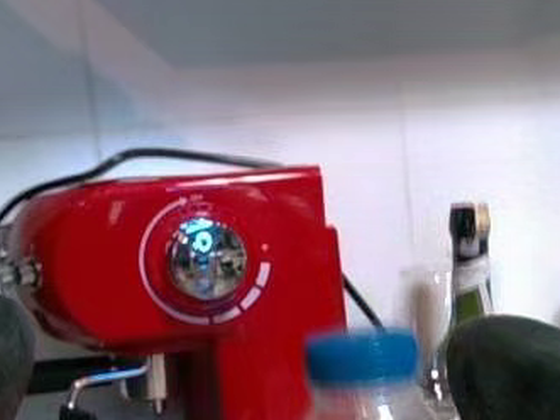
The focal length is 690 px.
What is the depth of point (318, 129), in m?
0.622
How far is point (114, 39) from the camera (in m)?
0.588
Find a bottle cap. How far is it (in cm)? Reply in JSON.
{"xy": [364, 356], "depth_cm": 17.7}
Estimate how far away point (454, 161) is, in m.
0.645
